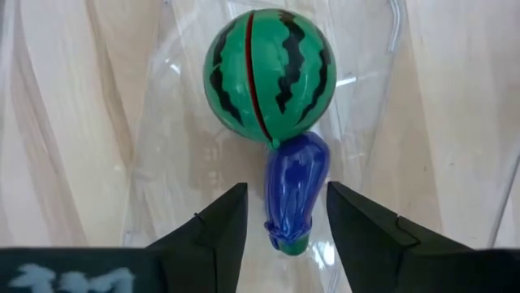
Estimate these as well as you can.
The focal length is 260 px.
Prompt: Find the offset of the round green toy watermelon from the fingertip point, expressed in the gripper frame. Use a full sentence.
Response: Relative to the jaws and in their own frame, the round green toy watermelon is 0.7 cm left, 5.0 cm up and 0.9 cm forward.

